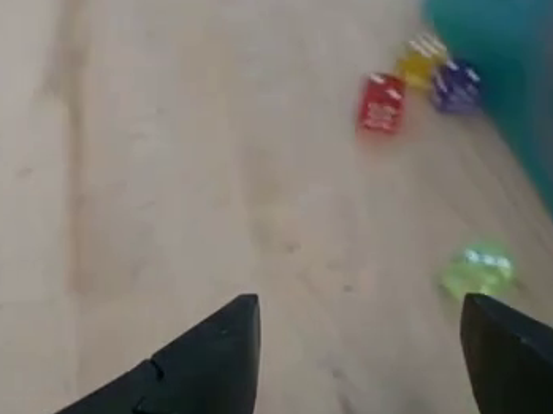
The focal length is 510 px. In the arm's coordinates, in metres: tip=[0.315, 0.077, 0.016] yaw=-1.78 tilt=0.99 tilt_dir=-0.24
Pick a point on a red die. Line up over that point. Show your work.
Red die: pixel (379, 115)
Where the gripper would land: (348, 359)
Error right in the image ≈ 0.014 m
Error up in the image ≈ 0.084 m
Image right, in the arm's axes = (cos(yaw), sin(yaw)) = (cos(-1.78), sin(-1.78)) = (-0.208, -0.978)
Image up, in the arm's axes = (-sin(yaw), cos(yaw)) = (0.978, -0.208)
Move = error right × image right + error up × image up = 0.014 × (-0.208, -0.978) + 0.084 × (0.978, -0.208) = (0.079, -0.031) m
Target = tip + move = (0.315, 0.077) + (0.079, -0.031) = (0.394, 0.046) m
Distance to move = √(0.079² + (-0.031)²) = 0.085 m
Already lined up (within 0.02 m)? 0.085 ≥ 0.02, so no
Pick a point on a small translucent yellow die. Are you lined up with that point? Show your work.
Small translucent yellow die: pixel (425, 56)
Where the gripper would land: (348, 359)
Error right in the image ≈ 0.033 m
Error up in the image ≈ 0.113 m
Image right, in the arm's axes = (cos(yaw), sin(yaw)) = (cos(-1.78), sin(-1.78)) = (-0.208, -0.978)
Image up, in the arm's axes = (-sin(yaw), cos(yaw)) = (0.978, -0.208)
Move = error right × image right + error up × image up = 0.033 × (-0.208, -0.978) + 0.113 × (0.978, -0.208) = (0.104, -0.056) m
Target = tip + move = (0.315, 0.077) + (0.104, -0.056) = (0.419, 0.021) m
Distance to move = √(0.104² + (-0.056)²) = 0.118 m
Lined up (within 0.02 m)? 0.118 ≥ 0.02, so no
